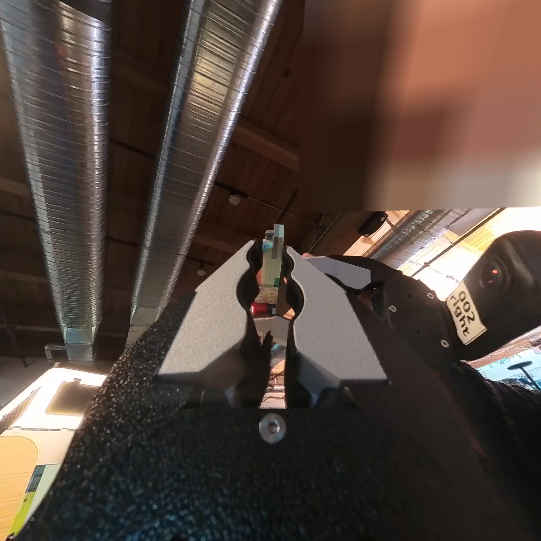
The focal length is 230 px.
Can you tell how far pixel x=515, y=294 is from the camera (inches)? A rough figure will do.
Maybe 4 in.
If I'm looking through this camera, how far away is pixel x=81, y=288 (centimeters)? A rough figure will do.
The camera is 239 cm from pixel x=81, y=288.
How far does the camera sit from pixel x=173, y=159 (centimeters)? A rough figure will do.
Around 170 cm.
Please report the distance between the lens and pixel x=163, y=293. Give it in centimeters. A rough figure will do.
Pixel x=163, y=293 sits about 281 cm away.
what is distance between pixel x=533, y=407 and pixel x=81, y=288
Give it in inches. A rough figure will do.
They're about 123 in apart.
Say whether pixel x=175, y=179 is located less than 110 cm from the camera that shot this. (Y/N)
N
